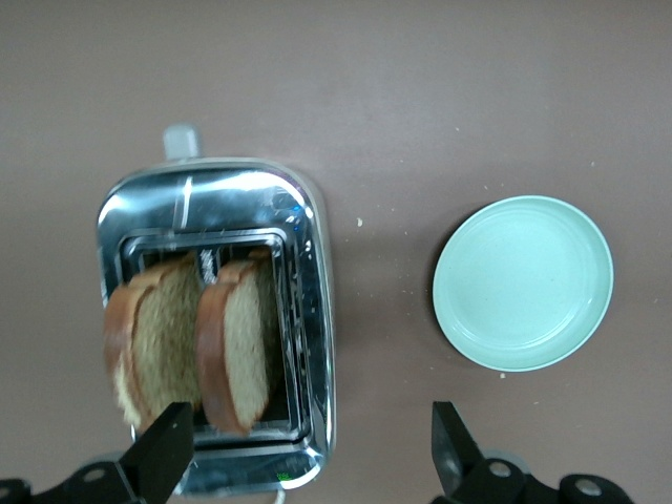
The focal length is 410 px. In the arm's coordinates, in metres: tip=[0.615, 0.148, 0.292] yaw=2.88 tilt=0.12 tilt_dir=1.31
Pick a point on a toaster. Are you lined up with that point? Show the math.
Toaster: at (316, 314)
Going straight down, the gripper lands at: (324, 310)
Error right in the image ≈ -0.006 m
Error up in the image ≈ -0.002 m
Image right, in the arm's axes = (cos(yaw), sin(yaw)) = (cos(2.88), sin(2.88)) = (-0.966, 0.259)
Image up, in the arm's axes = (-sin(yaw), cos(yaw)) = (-0.259, -0.966)
Move = error right · image right + error up · image up = -0.006 · (-0.966, 0.259) + (-0.002) · (-0.259, -0.966) = (0.006, 0.000) m
Goal = tip + move = (0.615, 0.148) + (0.006, 0.000) = (0.621, 0.148) m
Distance to move = √(0.006² + 0.000²) = 0.006 m
Lined up (within 0.02 m)? 0.006 < 0.02, so yes
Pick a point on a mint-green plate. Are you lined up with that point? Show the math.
Mint-green plate: at (524, 281)
Going straight down, the gripper lands at: (324, 310)
Error right in the image ≈ 0.220 m
Error up in the image ≈ -0.032 m, after correcting for the viewing angle (in raw pixels, the point is above the landing spot)
Image right, in the arm's axes = (cos(yaw), sin(yaw)) = (cos(2.88), sin(2.88)) = (-0.966, 0.259)
Image up, in the arm's axes = (-sin(yaw), cos(yaw)) = (-0.259, -0.966)
Move = error right · image right + error up · image up = 0.220 · (-0.966, 0.259) + (-0.032) · (-0.259, -0.966) = (-0.204, 0.088) m
Goal = tip + move = (0.615, 0.148) + (-0.204, 0.088) = (0.411, 0.236) m
Distance to move = √((-0.204)² + 0.088²) = 0.222 m
Lined up (within 0.02 m)? 0.222 ≥ 0.02, so no
